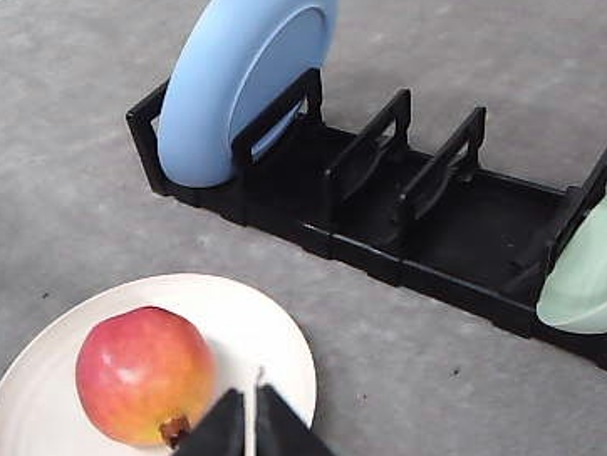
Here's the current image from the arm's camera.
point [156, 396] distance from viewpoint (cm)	41.4
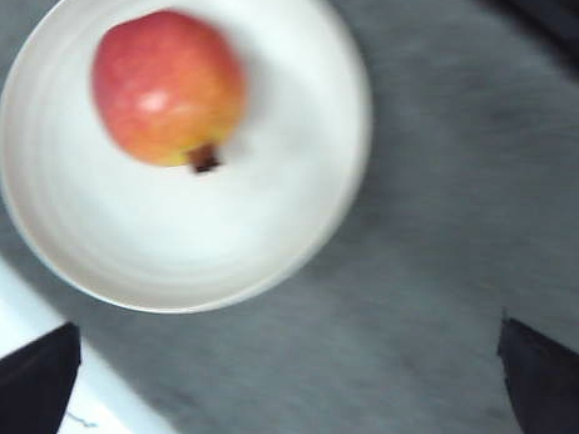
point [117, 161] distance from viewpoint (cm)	32.9
